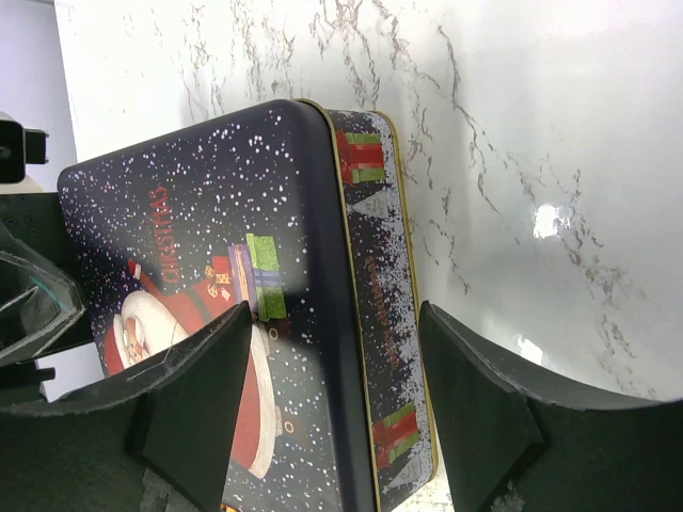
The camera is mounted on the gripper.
Is the point at (162, 342) or the point at (592, 314) the nearer one?

point at (592, 314)

Which is nearest the camera out of the point at (74, 365) and the point at (64, 284)?

point at (64, 284)

Is the point at (268, 323) or is the point at (329, 107) the farther one from the camera?

point at (329, 107)

From this vantage point, how far off is the point at (356, 141) in meters? Just the number.

0.148

Say how far the point at (162, 342) is from the point at (592, 314). Answer in meters. Just the number.

0.177

Give me the direct distance from the point at (74, 365) to the point at (329, 107). Answer in meters. Just the number.

0.814

